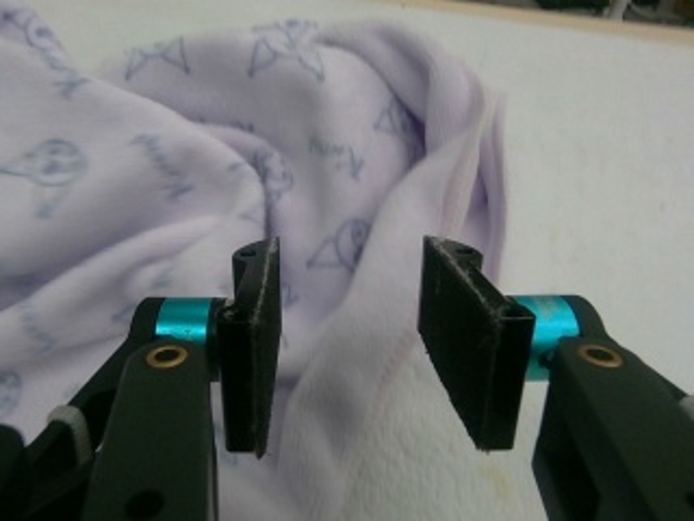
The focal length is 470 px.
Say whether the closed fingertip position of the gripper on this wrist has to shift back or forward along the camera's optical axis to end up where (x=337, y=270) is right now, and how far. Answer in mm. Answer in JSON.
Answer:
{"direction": "forward", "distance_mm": 50}

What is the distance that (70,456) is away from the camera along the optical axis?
6.0cm

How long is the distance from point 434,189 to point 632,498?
11.6cm

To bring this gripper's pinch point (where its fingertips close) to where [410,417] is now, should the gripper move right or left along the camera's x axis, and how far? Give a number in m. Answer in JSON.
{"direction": "right", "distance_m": 0.021}

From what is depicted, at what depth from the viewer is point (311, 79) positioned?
0.17 metres

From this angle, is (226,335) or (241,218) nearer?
(226,335)

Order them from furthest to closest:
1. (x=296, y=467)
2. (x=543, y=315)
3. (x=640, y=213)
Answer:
(x=640, y=213) → (x=296, y=467) → (x=543, y=315)

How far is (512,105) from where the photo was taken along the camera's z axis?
0.27 m

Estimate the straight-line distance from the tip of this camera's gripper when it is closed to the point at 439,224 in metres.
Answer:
0.06

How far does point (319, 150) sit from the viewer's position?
0.564ft

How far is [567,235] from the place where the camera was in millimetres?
203

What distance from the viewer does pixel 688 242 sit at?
0.663 ft

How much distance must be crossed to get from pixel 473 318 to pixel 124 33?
355 mm

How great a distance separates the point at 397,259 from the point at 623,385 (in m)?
0.08

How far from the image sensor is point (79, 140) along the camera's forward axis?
149 millimetres

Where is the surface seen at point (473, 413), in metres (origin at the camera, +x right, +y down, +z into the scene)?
(0.021, 0.026, 0.082)

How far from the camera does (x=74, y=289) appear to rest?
0.13 metres

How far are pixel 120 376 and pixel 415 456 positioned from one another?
9.9 centimetres

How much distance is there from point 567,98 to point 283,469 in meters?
0.25

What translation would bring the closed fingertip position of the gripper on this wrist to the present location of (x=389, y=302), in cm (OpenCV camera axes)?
(1.4, 0.6, 2.6)

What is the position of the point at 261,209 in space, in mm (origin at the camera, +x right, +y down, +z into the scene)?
(-31, -18, 165)

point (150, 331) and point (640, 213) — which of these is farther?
point (640, 213)

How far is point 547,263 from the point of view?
0.631 ft

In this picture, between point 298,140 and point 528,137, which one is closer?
point 298,140

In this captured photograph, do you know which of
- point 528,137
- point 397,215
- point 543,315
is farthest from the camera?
point 528,137

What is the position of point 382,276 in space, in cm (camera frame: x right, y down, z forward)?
(1.0, 0.5, 14.3)

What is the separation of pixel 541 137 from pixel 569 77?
0.07 metres
